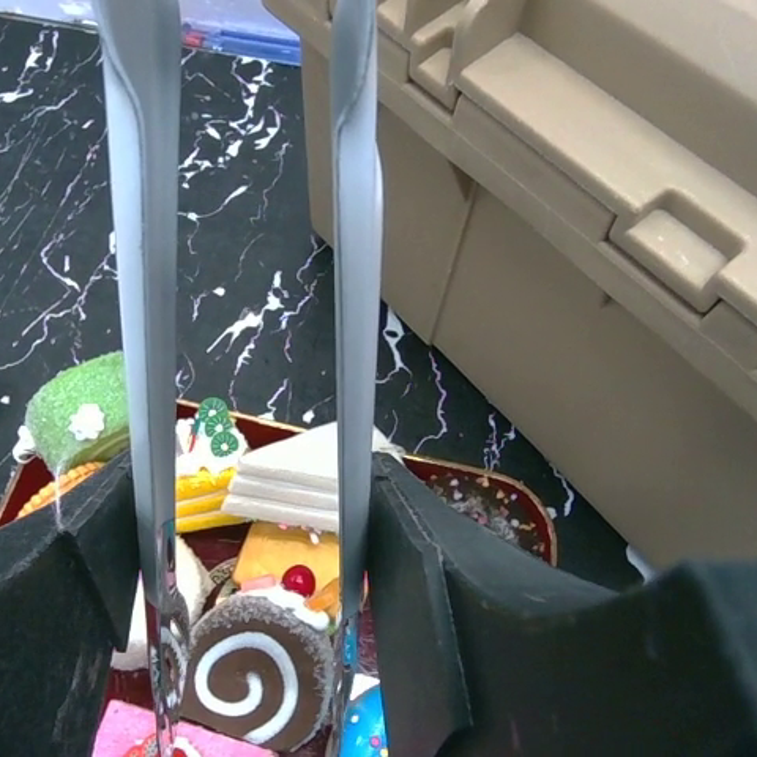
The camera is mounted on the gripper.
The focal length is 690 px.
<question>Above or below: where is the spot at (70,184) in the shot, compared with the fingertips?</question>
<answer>The spot at (70,184) appears above the fingertips in the shot.</answer>
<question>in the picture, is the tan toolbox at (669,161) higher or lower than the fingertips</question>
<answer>The tan toolbox at (669,161) is higher in the picture.</answer>
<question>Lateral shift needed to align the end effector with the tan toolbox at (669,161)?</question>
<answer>I'd say 103mm right.</answer>
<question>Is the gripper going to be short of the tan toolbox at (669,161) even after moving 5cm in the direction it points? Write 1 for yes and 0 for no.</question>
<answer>1</answer>
